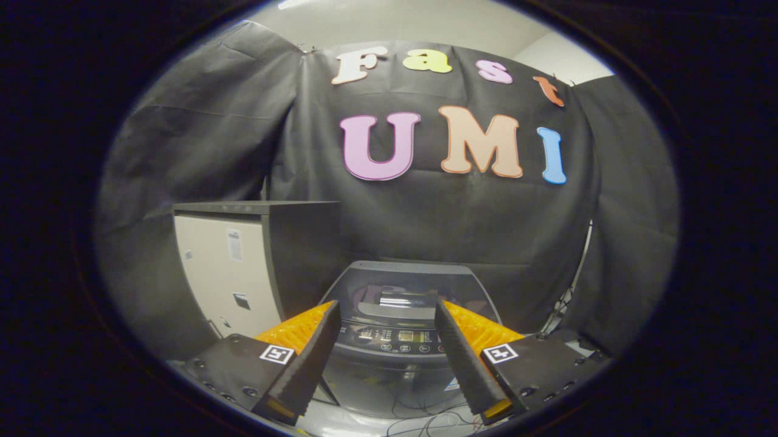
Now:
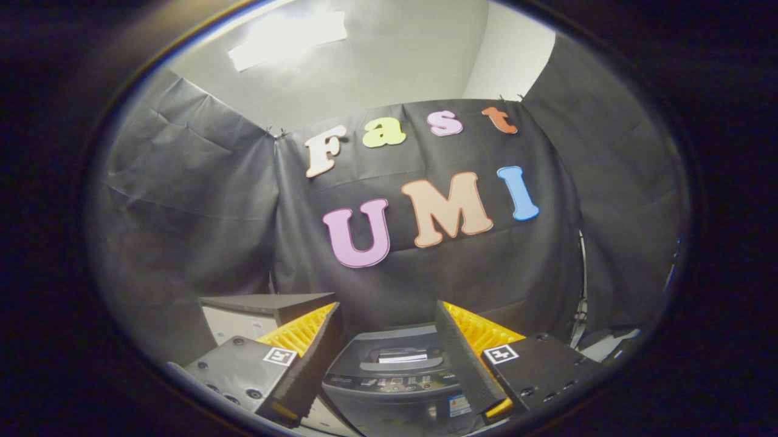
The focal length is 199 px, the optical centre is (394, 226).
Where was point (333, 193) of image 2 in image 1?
[359, 100]
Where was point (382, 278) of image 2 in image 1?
[393, 197]
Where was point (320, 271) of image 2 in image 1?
[324, 179]
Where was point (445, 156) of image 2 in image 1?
[490, 97]
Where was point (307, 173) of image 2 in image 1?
[333, 81]
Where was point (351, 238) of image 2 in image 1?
[368, 146]
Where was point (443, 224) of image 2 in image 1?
[475, 155]
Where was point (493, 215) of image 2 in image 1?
[524, 166]
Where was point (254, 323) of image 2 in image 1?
[231, 233]
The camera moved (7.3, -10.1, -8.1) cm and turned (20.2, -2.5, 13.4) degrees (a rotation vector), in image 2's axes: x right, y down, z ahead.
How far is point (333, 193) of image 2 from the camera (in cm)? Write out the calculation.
Match in image 1: (359, 100)
Lens distortion: too large to triangulate
Depth ≈ 86.9 cm
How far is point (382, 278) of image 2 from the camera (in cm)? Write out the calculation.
Match in image 1: (393, 197)
Lens distortion: too large to triangulate
Depth ≈ 74.2 cm
